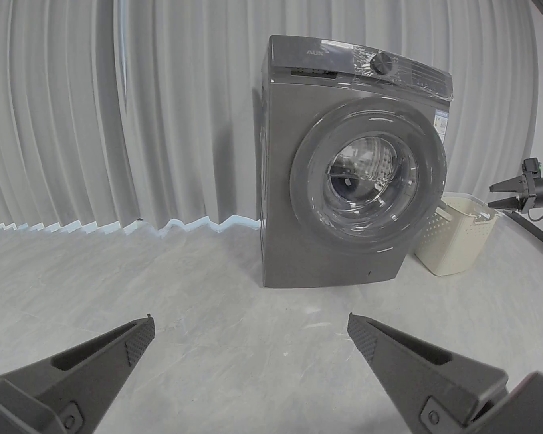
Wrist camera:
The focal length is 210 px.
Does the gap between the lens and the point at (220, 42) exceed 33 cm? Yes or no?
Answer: Yes
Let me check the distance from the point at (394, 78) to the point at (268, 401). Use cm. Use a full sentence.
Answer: The real-world distance between the point at (394, 78) and the point at (268, 401) is approximately 92.6 cm.
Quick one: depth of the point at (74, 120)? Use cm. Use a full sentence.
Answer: The point at (74, 120) sits 74.5 cm from the camera.
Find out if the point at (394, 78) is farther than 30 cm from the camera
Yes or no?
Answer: Yes
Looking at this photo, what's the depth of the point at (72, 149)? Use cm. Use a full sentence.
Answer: The point at (72, 149) appears at a camera distance of 84.8 cm.
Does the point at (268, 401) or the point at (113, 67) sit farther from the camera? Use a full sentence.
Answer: Of the two, the point at (268, 401) and the point at (113, 67), the farther is the point at (113, 67).
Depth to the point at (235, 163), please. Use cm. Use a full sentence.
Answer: From where the picture was taken, the point at (235, 163) is about 108.8 cm away.
